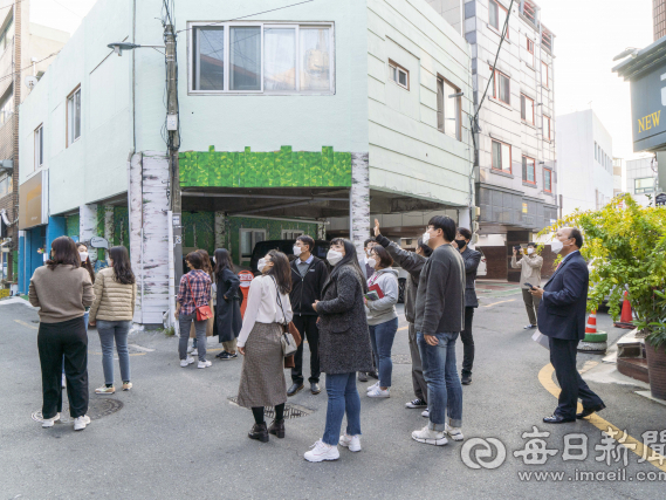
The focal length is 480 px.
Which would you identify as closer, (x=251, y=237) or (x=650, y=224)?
(x=650, y=224)

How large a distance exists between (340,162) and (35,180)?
14.2 meters

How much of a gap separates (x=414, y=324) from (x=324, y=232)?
52.6 feet

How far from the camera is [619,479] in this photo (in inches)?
139

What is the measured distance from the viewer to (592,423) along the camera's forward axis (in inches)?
181

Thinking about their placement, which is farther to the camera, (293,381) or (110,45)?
(110,45)

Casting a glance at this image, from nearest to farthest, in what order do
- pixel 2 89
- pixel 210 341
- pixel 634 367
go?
pixel 634 367, pixel 210 341, pixel 2 89

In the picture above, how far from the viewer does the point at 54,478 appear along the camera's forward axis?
11.8ft

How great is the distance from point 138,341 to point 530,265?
325 inches

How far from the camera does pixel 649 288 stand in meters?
5.07

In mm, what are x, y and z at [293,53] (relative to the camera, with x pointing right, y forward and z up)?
(-913, 10913, 4500)

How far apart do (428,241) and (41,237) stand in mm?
21500

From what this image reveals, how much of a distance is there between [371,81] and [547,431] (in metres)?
8.82

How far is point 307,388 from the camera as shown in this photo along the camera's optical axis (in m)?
6.06

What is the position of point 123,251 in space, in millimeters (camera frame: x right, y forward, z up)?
(-2600, 5872, -15)

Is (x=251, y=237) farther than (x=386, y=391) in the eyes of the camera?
Yes

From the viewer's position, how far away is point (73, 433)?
4504 mm

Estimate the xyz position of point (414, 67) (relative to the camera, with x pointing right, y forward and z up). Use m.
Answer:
(2.25, 13.21, 5.03)

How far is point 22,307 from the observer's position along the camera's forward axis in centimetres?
1740

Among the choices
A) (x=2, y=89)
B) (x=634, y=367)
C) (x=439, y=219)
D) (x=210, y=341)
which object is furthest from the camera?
(x=2, y=89)

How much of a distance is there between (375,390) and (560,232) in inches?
105

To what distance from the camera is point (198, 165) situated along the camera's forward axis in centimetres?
1049

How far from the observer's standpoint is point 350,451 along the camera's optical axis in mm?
4043
